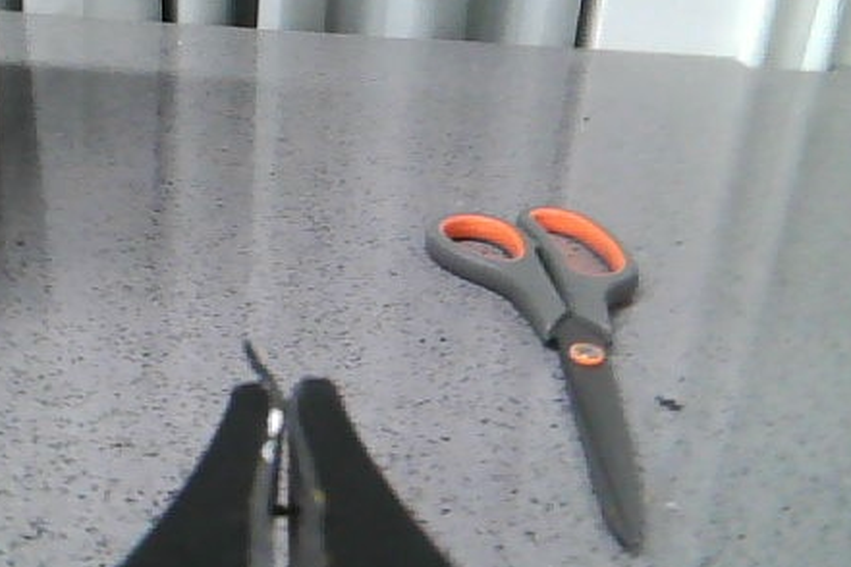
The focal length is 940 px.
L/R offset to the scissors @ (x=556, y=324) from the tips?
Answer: 93 mm right
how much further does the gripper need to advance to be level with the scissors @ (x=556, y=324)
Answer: 185 mm
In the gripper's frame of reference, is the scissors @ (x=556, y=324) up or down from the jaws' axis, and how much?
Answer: 85 mm down
